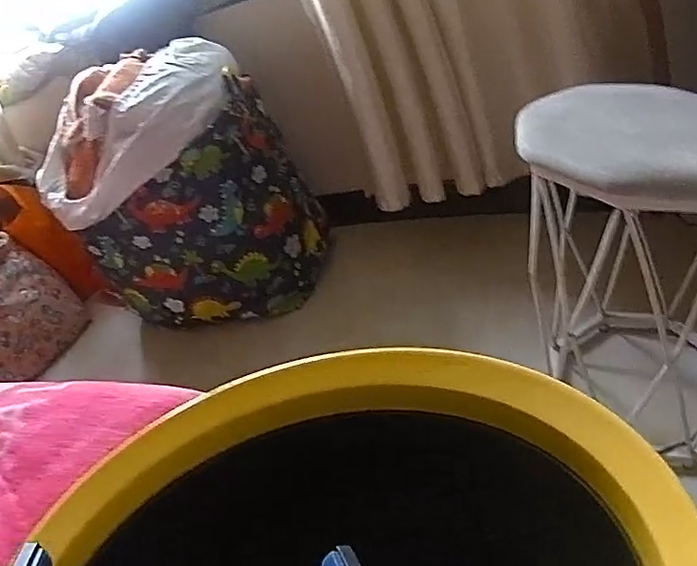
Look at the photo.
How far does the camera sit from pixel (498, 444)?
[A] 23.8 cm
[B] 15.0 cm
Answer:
A
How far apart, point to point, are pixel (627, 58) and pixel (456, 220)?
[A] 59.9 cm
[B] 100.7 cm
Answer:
A
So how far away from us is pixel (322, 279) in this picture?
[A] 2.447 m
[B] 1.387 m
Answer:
B
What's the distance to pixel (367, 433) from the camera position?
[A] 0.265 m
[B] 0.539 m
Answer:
A
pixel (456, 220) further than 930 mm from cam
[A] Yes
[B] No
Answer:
A
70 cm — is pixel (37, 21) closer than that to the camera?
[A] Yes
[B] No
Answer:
B
